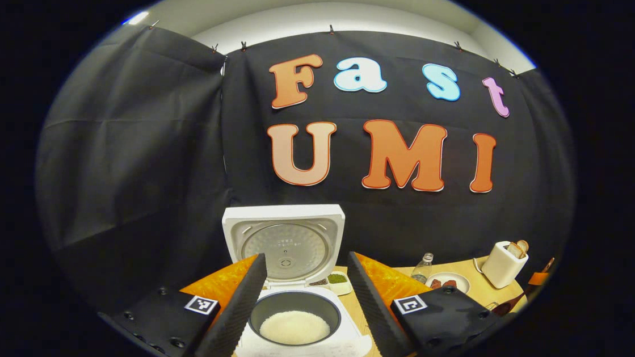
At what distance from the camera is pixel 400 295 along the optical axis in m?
0.07

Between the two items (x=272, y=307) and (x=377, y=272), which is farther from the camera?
(x=272, y=307)

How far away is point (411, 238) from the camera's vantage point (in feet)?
2.22

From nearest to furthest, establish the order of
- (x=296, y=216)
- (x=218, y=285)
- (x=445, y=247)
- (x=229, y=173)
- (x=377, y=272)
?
1. (x=218, y=285)
2. (x=377, y=272)
3. (x=296, y=216)
4. (x=445, y=247)
5. (x=229, y=173)

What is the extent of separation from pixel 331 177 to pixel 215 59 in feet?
3.72

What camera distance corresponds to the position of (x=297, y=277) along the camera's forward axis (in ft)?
1.29

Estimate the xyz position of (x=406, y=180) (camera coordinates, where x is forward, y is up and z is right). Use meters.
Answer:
(0.665, -0.008, 0.357)

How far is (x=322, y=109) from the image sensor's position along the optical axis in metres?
0.75

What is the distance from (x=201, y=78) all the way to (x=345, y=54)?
2.620 ft

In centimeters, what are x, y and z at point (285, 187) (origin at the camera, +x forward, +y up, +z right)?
(84.8, -4.6, -15.3)

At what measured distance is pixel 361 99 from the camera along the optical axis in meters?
0.69

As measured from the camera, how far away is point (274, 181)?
870mm

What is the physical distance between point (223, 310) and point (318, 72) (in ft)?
3.15

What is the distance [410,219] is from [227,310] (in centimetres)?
76.6

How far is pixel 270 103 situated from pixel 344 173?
0.54 metres

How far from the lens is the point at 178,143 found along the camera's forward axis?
1.969ft

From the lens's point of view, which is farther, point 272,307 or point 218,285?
point 272,307

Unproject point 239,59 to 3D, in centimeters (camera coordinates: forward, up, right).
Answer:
(87.1, 90.4, -49.2)

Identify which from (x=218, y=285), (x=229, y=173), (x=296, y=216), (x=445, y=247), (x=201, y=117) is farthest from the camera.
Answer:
(x=229, y=173)

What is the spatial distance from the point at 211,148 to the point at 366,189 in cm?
78.2

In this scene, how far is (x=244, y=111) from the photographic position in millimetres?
879

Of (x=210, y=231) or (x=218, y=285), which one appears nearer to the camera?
(x=218, y=285)

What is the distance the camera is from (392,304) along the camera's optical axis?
0.07 m
